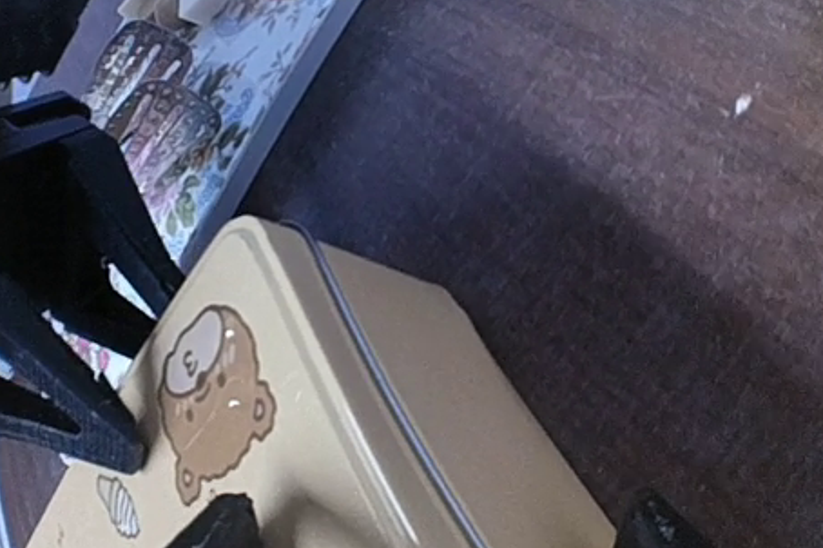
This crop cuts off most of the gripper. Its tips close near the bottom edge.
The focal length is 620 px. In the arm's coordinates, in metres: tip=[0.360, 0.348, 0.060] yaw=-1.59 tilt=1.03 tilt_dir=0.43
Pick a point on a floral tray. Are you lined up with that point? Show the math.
Floral tray: pixel (194, 102)
Going straight down, the gripper lands at: (433, 527)
Error right in the image ≈ -0.153 m
Error up in the image ≈ 0.169 m
Image right, in the arm's axes = (cos(yaw), sin(yaw)) = (cos(-1.59), sin(-1.59)) = (-0.019, -1.000)
Image up, in the arm's axes = (-sin(yaw), cos(yaw)) = (1.000, -0.019)
Move = error right * image right + error up * image up = -0.153 * (-0.019, -1.000) + 0.169 * (1.000, -0.019) = (0.172, 0.150) m
Goal = tip + move = (0.360, 0.348) + (0.172, 0.150) = (0.532, 0.498) m
Length of the move = sqrt(0.172^2 + 0.150^2) = 0.228 m
Lined up (within 0.02 m)? 0.228 >= 0.02, so no
